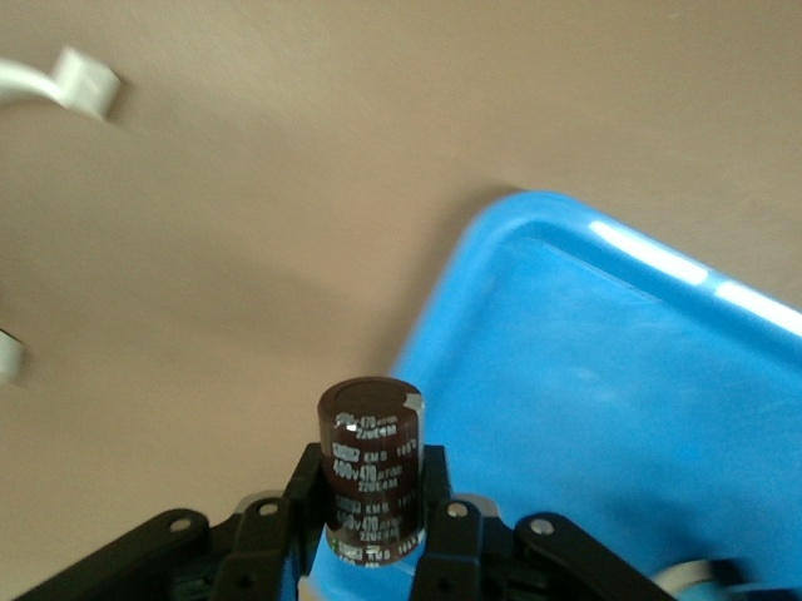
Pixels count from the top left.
the capacitor seen at x=371, y=476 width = 1.1 in
measured depth of the capacitor seen at x=371, y=476 = 5.0 in
the capacitor seen at x=371, y=476 overall length = 2.0 in
